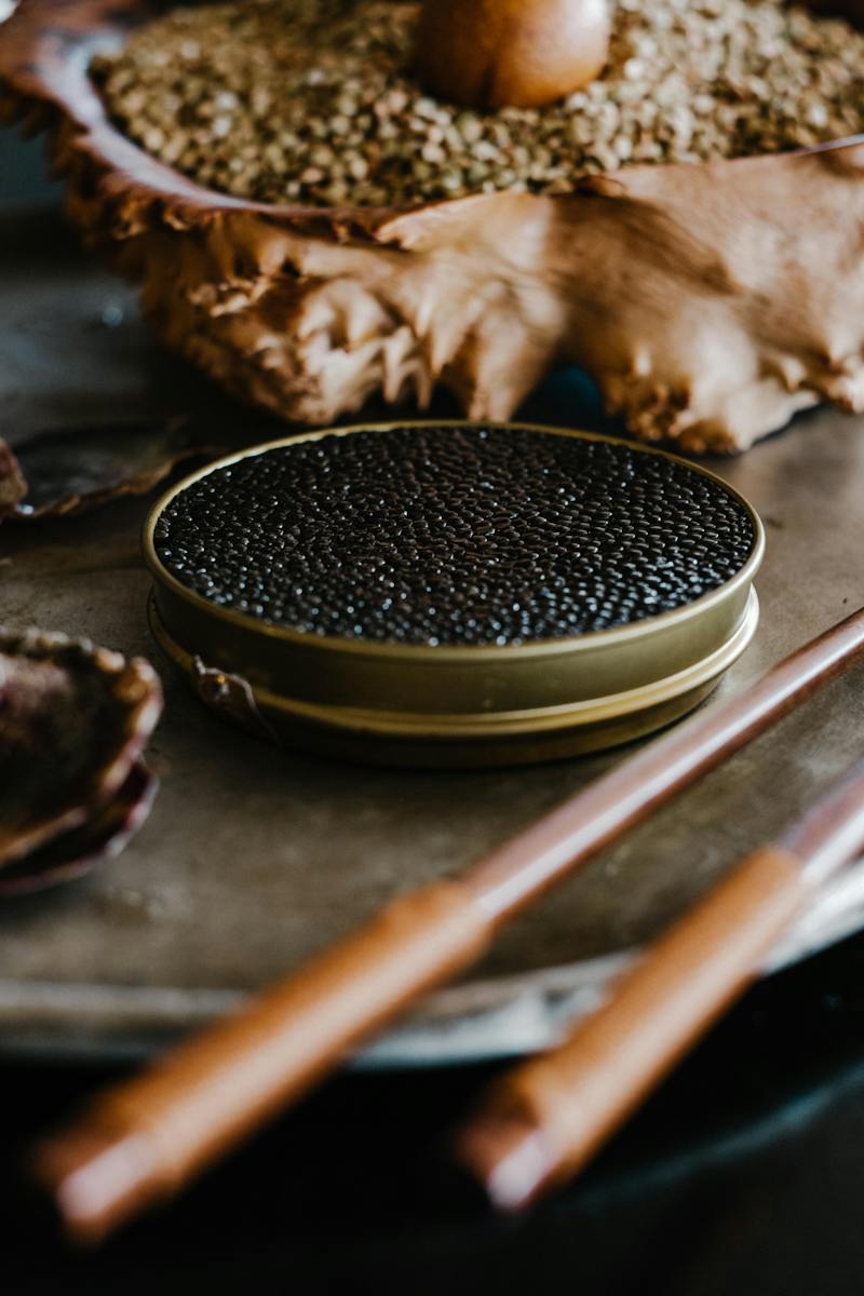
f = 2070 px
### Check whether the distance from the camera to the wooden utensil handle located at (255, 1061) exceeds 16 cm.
yes

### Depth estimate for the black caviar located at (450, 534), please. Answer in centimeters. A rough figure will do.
35 cm

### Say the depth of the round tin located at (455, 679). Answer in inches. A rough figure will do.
12 in

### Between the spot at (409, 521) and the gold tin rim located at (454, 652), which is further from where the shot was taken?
the spot at (409, 521)

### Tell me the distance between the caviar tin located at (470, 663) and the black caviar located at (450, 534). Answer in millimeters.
47 mm

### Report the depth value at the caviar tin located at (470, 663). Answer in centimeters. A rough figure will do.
31 cm

